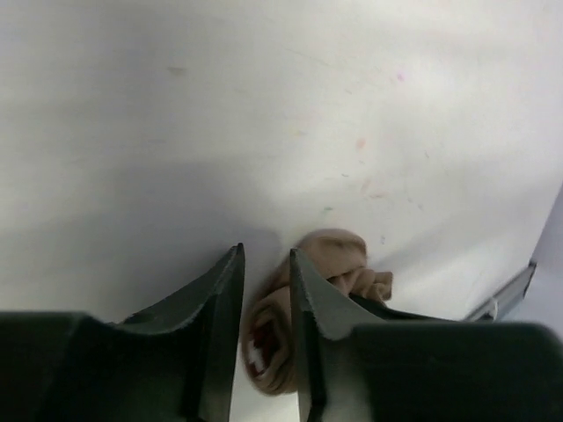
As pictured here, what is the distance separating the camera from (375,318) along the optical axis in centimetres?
8.0

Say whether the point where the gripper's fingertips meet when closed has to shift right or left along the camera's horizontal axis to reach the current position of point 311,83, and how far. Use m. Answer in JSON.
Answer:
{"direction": "right", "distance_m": 0.019}

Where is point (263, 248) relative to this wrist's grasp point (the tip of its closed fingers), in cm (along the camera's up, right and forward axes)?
(0.1, -0.2, 1.3)

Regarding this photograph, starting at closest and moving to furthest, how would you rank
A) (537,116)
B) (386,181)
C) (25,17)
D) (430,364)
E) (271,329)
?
1. (430,364)
2. (25,17)
3. (271,329)
4. (386,181)
5. (537,116)

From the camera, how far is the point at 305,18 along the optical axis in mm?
131

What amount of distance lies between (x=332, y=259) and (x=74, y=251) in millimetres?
107

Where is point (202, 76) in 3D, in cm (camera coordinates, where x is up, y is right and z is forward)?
(4.6, -2.6, 11.5)

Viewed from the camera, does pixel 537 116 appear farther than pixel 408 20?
Yes

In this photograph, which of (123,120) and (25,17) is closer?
(25,17)

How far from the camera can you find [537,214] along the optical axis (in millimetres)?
481

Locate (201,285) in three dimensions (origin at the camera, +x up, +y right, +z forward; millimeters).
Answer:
(-21, -22, 98)

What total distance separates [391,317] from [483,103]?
0.18 m

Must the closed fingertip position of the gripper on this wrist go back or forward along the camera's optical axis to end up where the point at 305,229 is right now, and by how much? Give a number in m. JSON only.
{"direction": "forward", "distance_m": 0.027}

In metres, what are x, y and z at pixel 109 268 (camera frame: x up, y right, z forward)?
(-0.019, -0.059, 0.119)

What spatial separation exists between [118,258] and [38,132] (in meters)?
0.05

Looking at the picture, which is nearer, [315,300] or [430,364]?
[430,364]

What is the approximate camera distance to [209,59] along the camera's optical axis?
0.11 m

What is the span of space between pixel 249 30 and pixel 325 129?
5.7cm

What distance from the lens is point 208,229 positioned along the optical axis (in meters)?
0.14

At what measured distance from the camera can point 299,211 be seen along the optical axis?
16.9cm

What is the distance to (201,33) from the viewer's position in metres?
0.11

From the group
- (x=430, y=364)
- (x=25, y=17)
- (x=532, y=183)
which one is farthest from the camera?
(x=532, y=183)

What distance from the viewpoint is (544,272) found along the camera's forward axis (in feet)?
1.99

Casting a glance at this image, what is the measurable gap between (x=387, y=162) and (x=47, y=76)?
16.6 cm

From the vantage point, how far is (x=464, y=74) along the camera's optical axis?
0.716 ft

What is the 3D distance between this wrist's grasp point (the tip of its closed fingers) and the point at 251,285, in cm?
2.6

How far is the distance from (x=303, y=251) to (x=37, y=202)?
11.0cm
